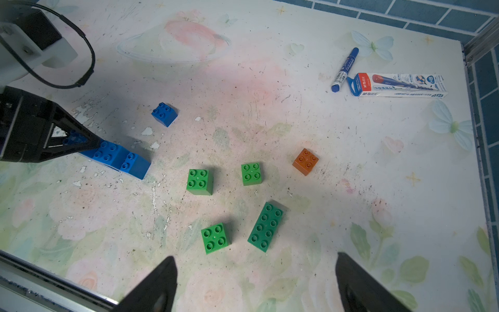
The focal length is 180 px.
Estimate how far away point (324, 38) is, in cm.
43.4
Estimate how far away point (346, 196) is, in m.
0.303
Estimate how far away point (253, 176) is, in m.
0.296
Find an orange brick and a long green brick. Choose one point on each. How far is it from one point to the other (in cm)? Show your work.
Orange brick: pixel (306, 161), depth: about 30.3 cm
Long green brick: pixel (265, 227), depth: about 26.8 cm
Difference across the image: about 12.0 cm
Depth difference = 30.3 - 26.8 = 3.5 cm
Total distance = sqrt(difference across the image^2 + depth difference^2) = sqrt(12.0^2 + 3.5^2) = 12.5 cm
